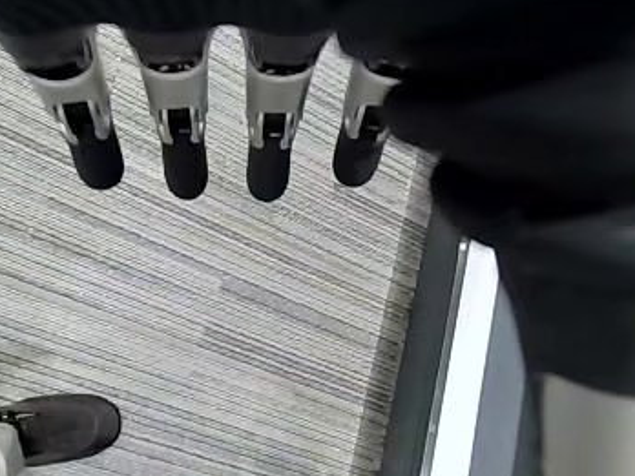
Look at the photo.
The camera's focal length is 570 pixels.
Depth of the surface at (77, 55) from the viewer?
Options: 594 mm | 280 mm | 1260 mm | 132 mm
132 mm
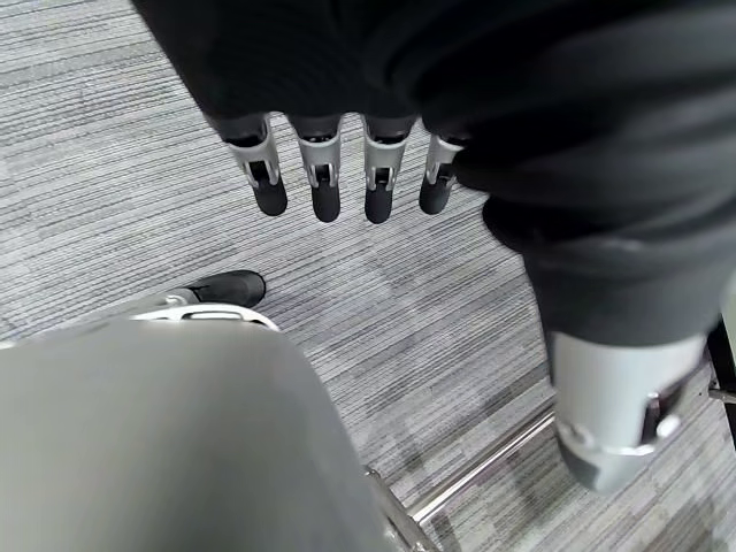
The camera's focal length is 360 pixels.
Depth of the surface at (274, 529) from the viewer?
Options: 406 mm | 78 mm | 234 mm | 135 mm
78 mm
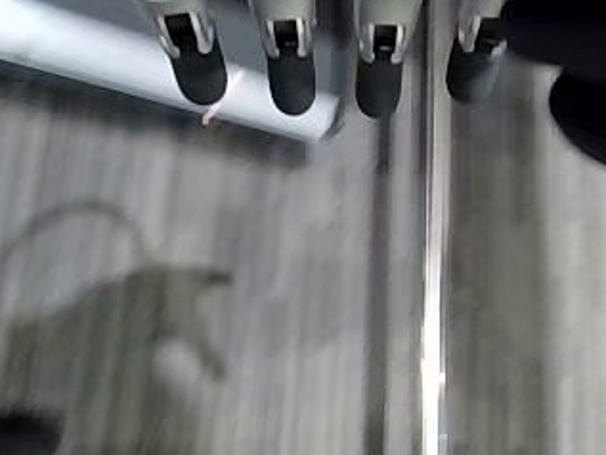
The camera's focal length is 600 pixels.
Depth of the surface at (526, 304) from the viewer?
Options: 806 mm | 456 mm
806 mm
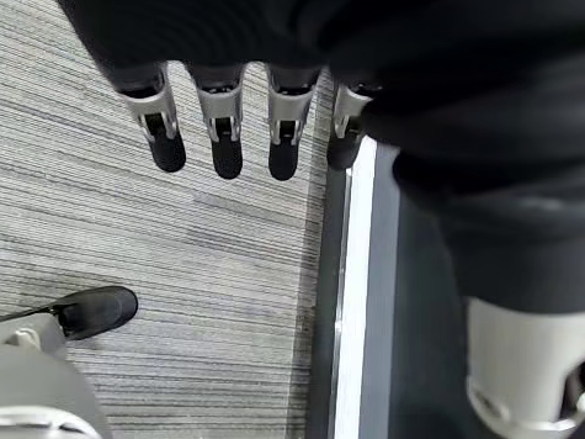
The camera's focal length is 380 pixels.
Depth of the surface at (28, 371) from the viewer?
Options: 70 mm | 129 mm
129 mm
